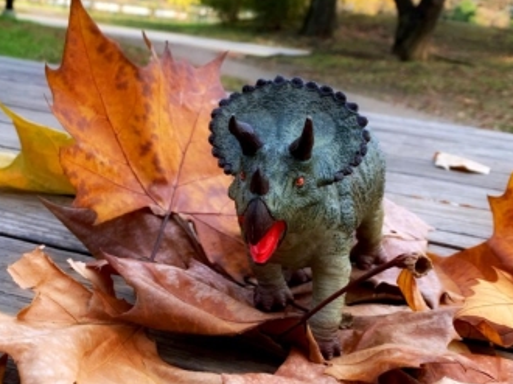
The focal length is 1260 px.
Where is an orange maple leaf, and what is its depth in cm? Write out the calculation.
Location: (143, 136)
Opposite edges: (72, 2), (240, 272)
Size in the image = √((240 − 72)² + (272 − 2)²) = 318 px
Actual size ≈ 12.2 cm
Distance from the camera = focal length × actual size ÷ size in the image = 1260 × 12.2 ÷ 318 = 48.3 cm
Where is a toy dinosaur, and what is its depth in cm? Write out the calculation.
Location: (303, 192)
Opposite edges: (279, 76), (338, 353)
Size in the image = √((338 − 279)² + (353 − 76)²) = 283 px
Actual size ≈ 9.1 cm
Distance from the camera = focal length × actual size ÷ size in the image = 1260 × 9.1 ÷ 283 = 40.5 cm
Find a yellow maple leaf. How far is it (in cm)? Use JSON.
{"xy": [16, 164], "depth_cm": 60.8}
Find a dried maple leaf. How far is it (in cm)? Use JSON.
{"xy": [44, 347], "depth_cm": 36.9}
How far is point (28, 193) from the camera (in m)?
0.621
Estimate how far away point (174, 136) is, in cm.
49.7
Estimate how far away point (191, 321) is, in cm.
41.1
